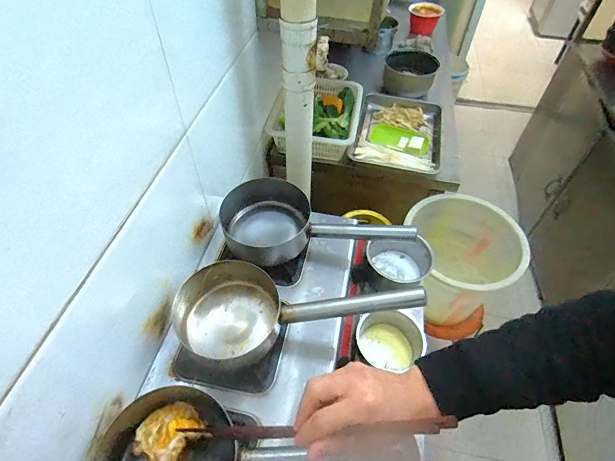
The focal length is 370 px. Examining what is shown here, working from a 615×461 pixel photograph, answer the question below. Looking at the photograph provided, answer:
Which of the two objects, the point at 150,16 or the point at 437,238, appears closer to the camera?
the point at 150,16

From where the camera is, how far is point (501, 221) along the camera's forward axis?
3.764ft

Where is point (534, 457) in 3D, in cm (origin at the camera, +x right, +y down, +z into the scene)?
(79.8, 79.9, 132.1)

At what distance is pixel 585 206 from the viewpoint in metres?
1.669

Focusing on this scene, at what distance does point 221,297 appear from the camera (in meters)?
0.717

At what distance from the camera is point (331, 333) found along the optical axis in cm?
70.6

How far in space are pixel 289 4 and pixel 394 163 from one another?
22.40 inches

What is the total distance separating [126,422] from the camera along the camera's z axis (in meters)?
0.525

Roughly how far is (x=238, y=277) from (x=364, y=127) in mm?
791

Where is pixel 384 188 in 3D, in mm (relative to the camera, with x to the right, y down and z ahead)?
(254, -138, 1233)

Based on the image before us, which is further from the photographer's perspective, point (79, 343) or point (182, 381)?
point (182, 381)

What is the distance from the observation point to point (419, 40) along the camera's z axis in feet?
5.609

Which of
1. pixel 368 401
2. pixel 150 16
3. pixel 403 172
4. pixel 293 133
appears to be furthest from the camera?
pixel 403 172

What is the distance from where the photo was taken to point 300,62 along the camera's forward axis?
0.837 m

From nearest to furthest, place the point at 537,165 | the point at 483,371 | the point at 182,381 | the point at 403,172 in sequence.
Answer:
the point at 483,371, the point at 182,381, the point at 403,172, the point at 537,165

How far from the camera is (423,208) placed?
119.7 cm

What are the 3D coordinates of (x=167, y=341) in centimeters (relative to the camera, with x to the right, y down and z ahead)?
(-25.5, 20.2, 68.4)

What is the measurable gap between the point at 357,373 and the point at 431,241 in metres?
0.957

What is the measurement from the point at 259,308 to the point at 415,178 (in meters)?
0.693

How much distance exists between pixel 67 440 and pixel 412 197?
42.08 inches

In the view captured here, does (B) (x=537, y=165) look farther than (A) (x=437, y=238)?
Yes

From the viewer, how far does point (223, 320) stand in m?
0.697

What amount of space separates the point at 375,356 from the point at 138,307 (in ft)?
1.590
